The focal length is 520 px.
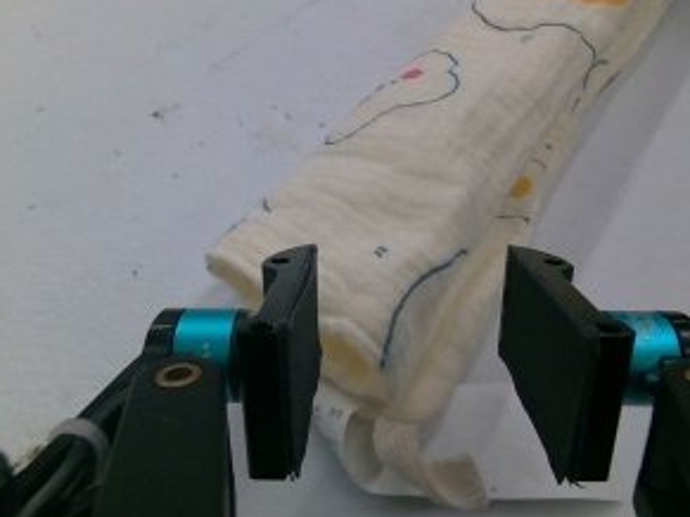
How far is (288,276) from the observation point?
8.8 centimetres

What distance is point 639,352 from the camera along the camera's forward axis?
7.4cm

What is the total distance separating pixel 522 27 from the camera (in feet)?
0.631

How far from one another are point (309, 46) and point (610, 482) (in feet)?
0.752

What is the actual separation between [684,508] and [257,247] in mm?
103

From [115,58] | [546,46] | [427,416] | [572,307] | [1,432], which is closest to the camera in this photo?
[572,307]

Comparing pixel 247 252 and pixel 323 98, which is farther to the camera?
pixel 323 98

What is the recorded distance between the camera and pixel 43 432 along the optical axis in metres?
0.145

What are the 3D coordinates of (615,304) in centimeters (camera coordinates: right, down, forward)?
(8.6, 1.5, 16.0)

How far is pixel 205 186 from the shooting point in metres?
0.203

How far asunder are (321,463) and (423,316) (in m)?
0.050

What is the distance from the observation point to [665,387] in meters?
0.066

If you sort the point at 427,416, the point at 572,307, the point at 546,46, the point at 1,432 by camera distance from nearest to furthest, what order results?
the point at 572,307 < the point at 427,416 < the point at 1,432 < the point at 546,46

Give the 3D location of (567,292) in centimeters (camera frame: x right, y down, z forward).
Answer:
(3.6, 0.6, 8.1)

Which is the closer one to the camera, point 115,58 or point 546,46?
point 546,46

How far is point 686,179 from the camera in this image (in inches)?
7.55

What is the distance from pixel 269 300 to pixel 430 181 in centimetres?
7.4

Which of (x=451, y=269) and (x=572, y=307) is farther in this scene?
(x=451, y=269)

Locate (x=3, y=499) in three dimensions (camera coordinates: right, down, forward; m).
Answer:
(-0.035, 0.025, 0.053)

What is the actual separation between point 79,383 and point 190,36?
195mm

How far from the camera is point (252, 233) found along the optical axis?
14.1cm

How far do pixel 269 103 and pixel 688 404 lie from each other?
20.8 cm

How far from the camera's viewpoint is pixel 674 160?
0.198 meters
